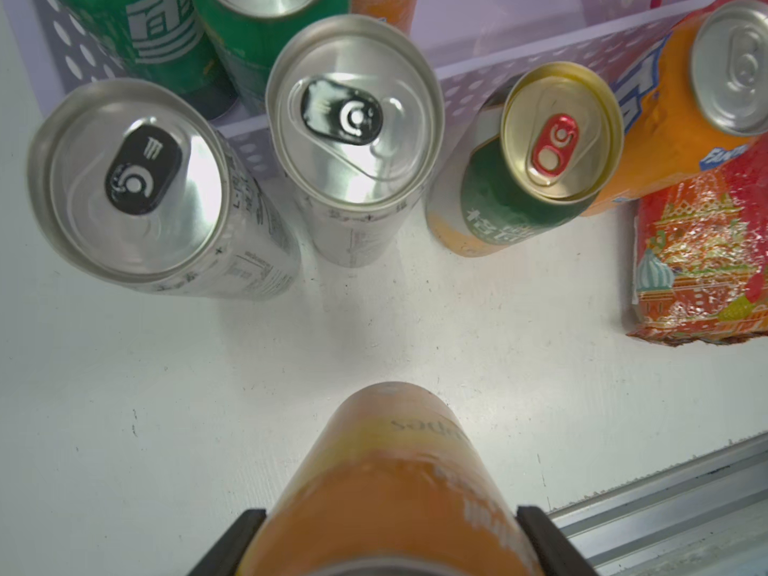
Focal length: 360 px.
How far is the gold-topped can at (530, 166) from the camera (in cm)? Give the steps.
Real span ≈ 6.1 cm
Endpoints: (472, 125), (587, 206)
Span in pixels = √((587 − 472)² + (206 − 125)²) = 141 px
Distance = focal length × real span ÷ span in pixels = 360 × 6.1 ÷ 141 = 15.6 cm
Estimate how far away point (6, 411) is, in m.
0.236
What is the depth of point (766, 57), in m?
0.161
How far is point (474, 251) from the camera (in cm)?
23.9
